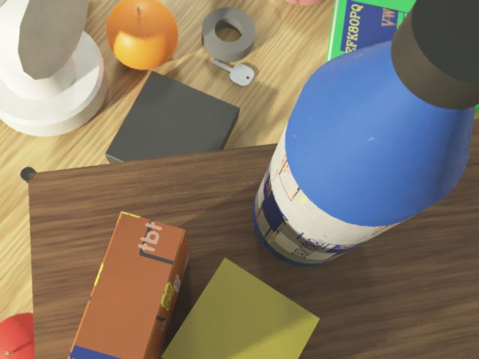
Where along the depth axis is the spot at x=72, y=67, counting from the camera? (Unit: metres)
0.485

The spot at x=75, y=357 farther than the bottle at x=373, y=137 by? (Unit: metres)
0.041

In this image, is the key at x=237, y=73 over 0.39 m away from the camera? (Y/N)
Y

